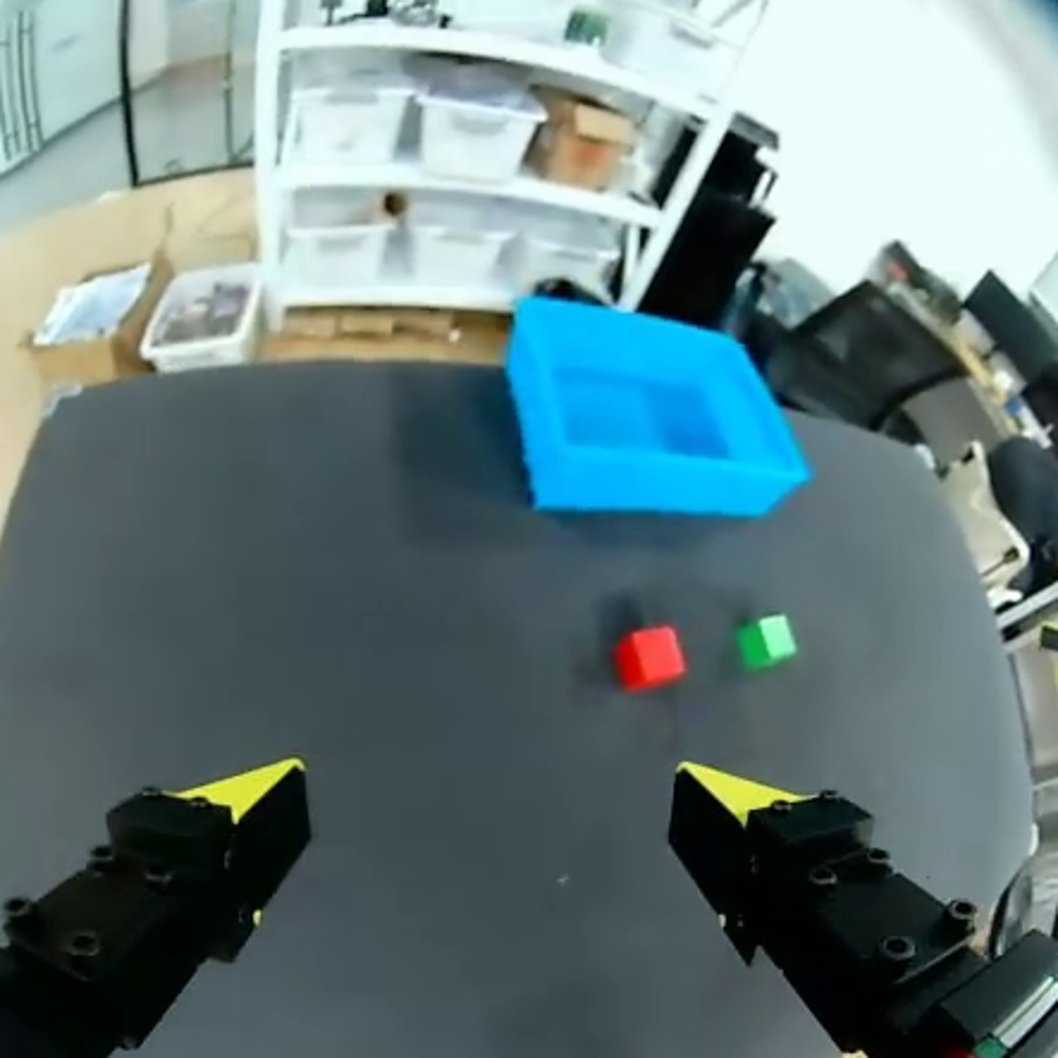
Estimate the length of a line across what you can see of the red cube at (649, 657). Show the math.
Physical span ≈ 3.5 cm
Edges: (643, 630), (656, 686)
Span in pixels = √((656 − 643)² + (686 − 630)²) = 57 px
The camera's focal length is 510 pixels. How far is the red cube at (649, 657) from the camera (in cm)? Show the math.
Distance = focal length × physical span / span in pixels = 510 × 3.5 / 57 = 31.3 cm
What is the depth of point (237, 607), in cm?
27.5
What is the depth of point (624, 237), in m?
1.350
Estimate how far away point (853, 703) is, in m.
0.351
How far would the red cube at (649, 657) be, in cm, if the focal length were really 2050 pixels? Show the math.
Distance = focal length × physical span / span in pixels = 2050 × 3.5 / 57 = 125.9 cm
